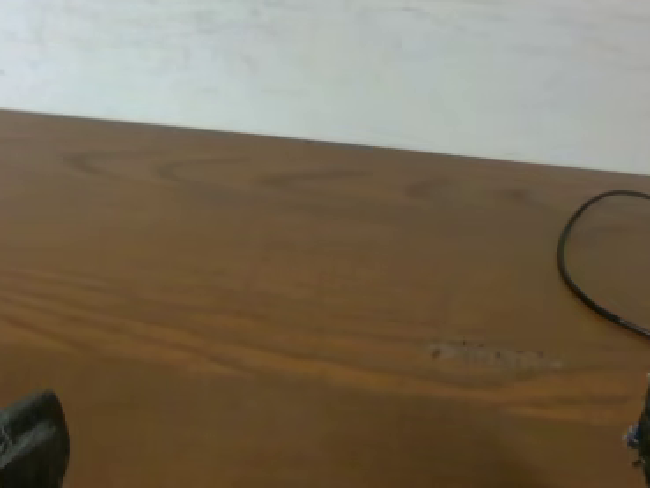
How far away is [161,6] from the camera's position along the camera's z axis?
21.83 inches

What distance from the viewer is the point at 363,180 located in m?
0.547

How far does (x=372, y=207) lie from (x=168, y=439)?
27.8 centimetres

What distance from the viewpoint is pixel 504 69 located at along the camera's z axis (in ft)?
1.799

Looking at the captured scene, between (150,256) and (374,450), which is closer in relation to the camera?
(374,450)

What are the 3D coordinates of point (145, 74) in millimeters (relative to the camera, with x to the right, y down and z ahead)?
(-185, -175, 594)

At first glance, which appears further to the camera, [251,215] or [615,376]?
[251,215]

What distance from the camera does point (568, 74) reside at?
1.782 feet

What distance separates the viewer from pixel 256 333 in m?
0.362

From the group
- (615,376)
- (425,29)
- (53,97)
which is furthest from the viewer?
(53,97)

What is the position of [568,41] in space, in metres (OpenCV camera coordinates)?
(0.229, -0.190, 0.528)

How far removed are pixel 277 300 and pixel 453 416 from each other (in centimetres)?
14.1

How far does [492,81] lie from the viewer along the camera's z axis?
1.824 ft

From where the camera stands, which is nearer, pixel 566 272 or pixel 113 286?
pixel 113 286

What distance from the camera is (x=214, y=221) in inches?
18.63

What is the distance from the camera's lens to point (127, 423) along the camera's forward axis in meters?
0.299

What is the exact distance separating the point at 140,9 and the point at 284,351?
39.4 centimetres

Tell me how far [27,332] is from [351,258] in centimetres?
22.4

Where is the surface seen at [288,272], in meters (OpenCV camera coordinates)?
(-0.027, 0.021, 0.418)

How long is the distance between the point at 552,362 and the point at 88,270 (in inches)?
12.56

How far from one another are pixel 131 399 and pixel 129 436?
0.026 meters

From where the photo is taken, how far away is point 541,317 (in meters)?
0.384

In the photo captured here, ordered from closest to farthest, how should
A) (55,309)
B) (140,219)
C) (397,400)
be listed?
(397,400), (55,309), (140,219)
